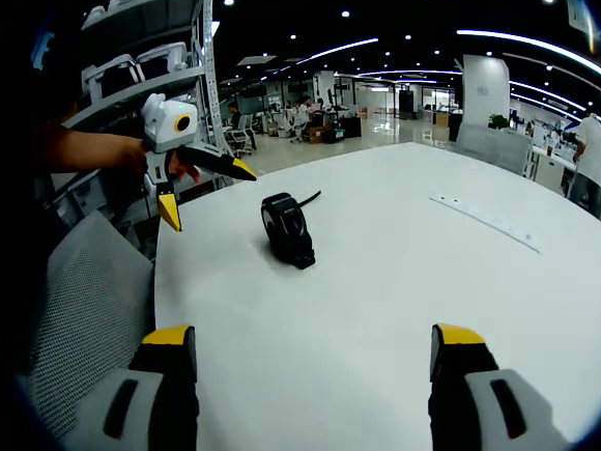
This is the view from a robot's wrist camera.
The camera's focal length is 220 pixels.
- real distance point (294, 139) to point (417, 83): 4.03m
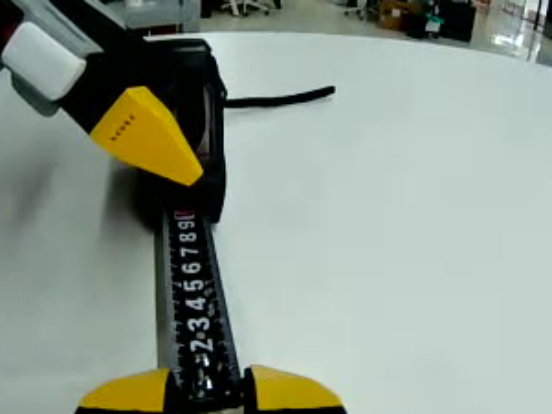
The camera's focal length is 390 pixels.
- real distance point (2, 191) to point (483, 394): 0.29m
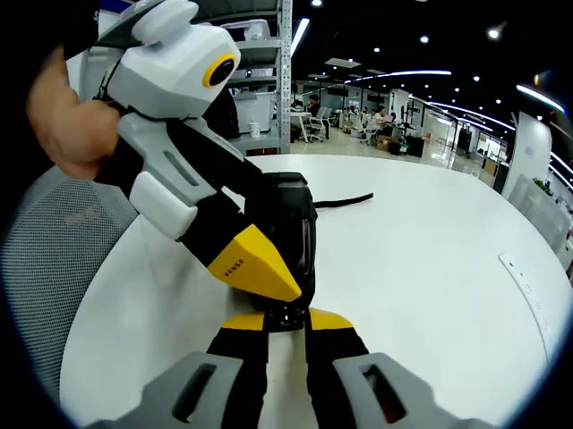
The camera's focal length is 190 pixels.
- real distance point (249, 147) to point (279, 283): 0.93m
